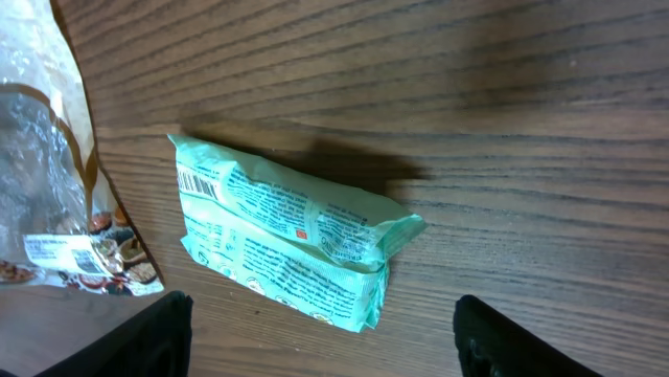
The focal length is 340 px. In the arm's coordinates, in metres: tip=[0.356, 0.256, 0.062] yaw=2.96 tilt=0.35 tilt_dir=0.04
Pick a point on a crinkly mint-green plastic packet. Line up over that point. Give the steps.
Crinkly mint-green plastic packet: pixel (294, 231)
Where the gripper would land: (368, 229)
Error right in the image ≈ -0.034 m
Error up in the image ≈ -0.013 m
Image right, in the arm's axes = (cos(yaw), sin(yaw)) = (cos(2.96), sin(2.96)) = (-0.984, 0.181)
Image up, in the arm's axes = (-sin(yaw), cos(yaw)) = (-0.181, -0.984)
Move = error right × image right + error up × image up = -0.034 × (-0.984, 0.181) + (-0.013) × (-0.181, -0.984) = (0.036, 0.007) m
New position = tip + move = (0.356, 0.256) + (0.036, 0.007) = (0.392, 0.263) m
Length of the move = √(0.036² + 0.007²) = 0.037 m
Lined up to begin with (within 0.02 m)? 0.037 ≥ 0.02, so no
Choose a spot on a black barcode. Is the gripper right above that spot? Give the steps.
Black barcode: pixel (87, 265)
Where the gripper would land: (368, 229)
Error right in the image ≈ -0.193 m
Error up in the image ≈ -0.081 m
Image right, in the arm's axes = (cos(yaw), sin(yaw)) = (cos(2.96), sin(2.96)) = (-0.984, 0.181)
Image up, in the arm's axes = (-sin(yaw), cos(yaw)) = (-0.181, -0.984)
Move = error right × image right + error up × image up = -0.193 × (-0.984, 0.181) + (-0.081) × (-0.181, -0.984) = (0.205, 0.045) m
New position = tip + move = (0.356, 0.256) + (0.205, 0.045) = (0.561, 0.301) m
Length of the move = √(0.205² + 0.045²) = 0.210 m
Lined up (within 0.02 m)? 0.210 ≥ 0.02, so no
